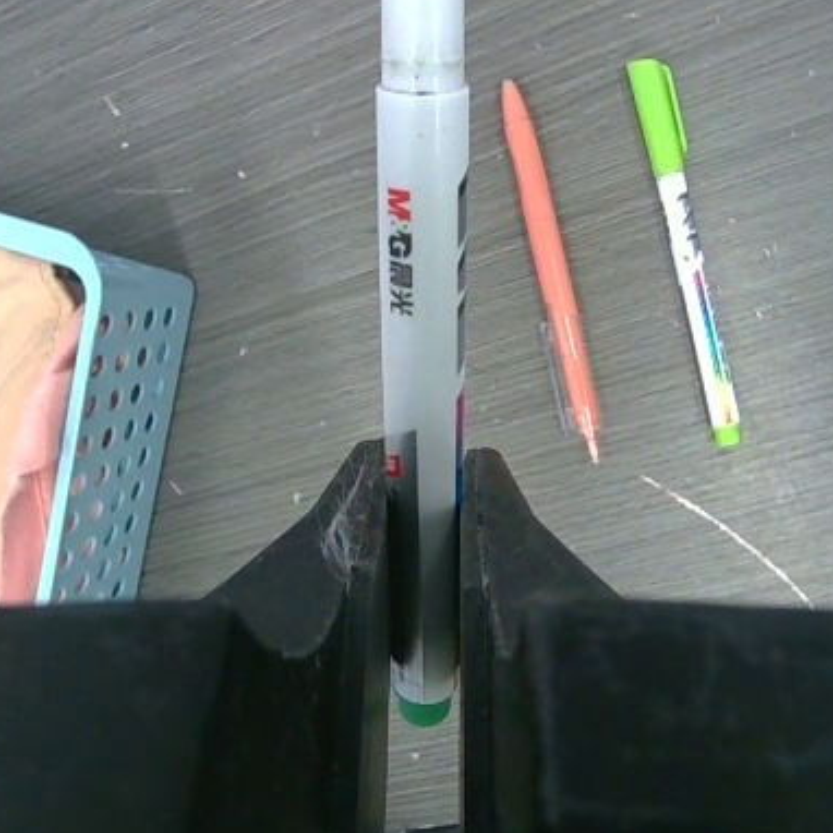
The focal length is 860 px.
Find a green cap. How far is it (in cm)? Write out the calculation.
Position in the image: (650, 77)
Edge pixels: (647, 60), (673, 173)
Size in pixels = √((673 - 647)² + (173 - 60)²) = 116 px
Physical size ≈ 4.0 cm
Depth = focal length × physical size / size in pixels = 860 × 4.0 / 116 = 29.7 cm
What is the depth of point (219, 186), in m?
0.354
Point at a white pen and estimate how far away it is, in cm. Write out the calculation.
Position in the image: (421, 94)
Edge pixels: (380, 279), (463, 279)
Size in pixels = 463 - 380 = 83 px
Physical size ≈ 1.0 cm
Depth = focal length × physical size / size in pixels = 860 × 1.0 / 83 = 10.4 cm
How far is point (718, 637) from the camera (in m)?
0.034
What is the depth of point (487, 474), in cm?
12.5
